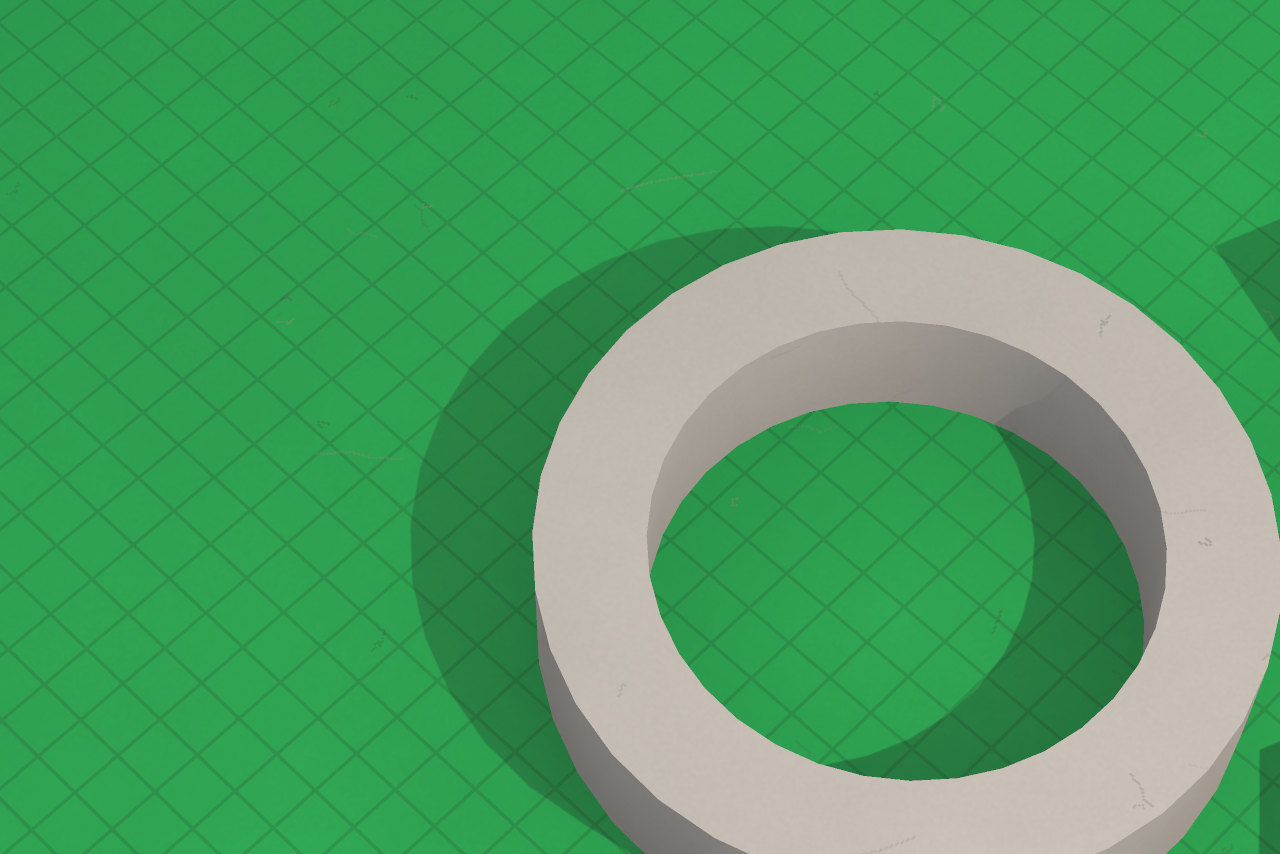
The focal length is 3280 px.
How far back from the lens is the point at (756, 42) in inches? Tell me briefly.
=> Along the camera's viewing axis, the point at (756, 42) is 21.8 inches out.
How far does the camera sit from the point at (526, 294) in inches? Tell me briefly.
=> The z-distance from the camera to the point at (526, 294) is 20.8 inches.
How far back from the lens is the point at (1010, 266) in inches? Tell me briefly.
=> The distance between the lens and the point at (1010, 266) is 19.8 inches.
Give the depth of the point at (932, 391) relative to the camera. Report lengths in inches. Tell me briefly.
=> The camera sees the point at (932, 391) at a depth of 20.3 inches.
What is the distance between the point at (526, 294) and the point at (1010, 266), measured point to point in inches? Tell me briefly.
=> Measured point to point, the point at (526, 294) and the point at (1010, 266) are 3.1 inches apart.
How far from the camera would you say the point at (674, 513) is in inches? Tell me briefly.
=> The point at (674, 513) appears at a camera distance of 20.0 inches.
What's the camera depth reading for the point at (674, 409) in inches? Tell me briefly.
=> The distance between the lens and the point at (674, 409) is 19.3 inches.
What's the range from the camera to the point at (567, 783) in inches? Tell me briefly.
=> Seen from the camera, the point at (567, 783) lies at a depth of 19.1 inches.
